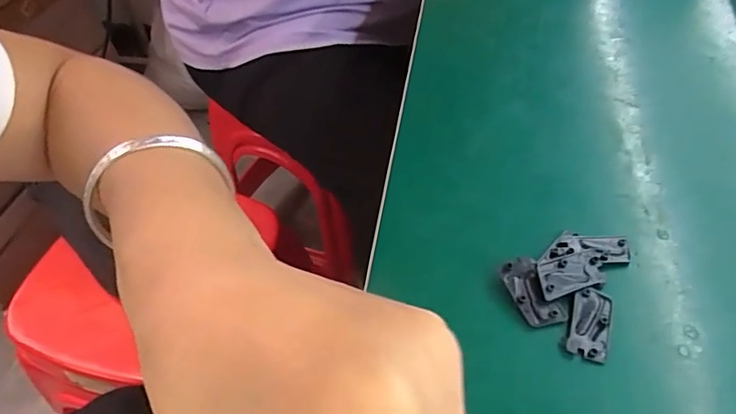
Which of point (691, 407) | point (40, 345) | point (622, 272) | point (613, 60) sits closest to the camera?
point (691, 407)

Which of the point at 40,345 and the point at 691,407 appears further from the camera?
the point at 40,345

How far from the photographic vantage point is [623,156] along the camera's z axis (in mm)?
289

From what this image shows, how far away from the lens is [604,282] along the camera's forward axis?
0.233 metres

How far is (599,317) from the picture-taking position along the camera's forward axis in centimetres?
22.4

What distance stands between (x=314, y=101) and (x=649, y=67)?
16.52 inches

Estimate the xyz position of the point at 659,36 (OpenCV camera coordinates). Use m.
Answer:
(0.202, -0.118, 0.359)

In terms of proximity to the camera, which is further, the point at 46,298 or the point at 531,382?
the point at 46,298

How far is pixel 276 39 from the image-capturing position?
61.6cm

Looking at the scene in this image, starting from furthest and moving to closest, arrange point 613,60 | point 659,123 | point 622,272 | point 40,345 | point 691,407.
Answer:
point 40,345 > point 613,60 > point 659,123 > point 622,272 > point 691,407

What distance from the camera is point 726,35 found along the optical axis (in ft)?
1.152

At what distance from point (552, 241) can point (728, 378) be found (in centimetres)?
8.8

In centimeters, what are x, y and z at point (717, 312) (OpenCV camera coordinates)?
(15.1, 4.6, 22.2)

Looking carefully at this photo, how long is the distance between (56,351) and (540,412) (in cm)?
56.5

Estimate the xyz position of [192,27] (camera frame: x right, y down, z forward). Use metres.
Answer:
(-0.220, -0.226, 0.676)

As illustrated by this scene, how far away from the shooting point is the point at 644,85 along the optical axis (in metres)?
0.326

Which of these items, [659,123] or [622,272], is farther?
[659,123]

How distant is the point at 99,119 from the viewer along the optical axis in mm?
268

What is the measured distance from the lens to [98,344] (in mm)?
595

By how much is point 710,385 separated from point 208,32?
638 millimetres

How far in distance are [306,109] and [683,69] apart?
0.456 metres

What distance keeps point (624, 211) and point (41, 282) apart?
0.617 meters

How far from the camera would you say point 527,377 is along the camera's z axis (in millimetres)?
211
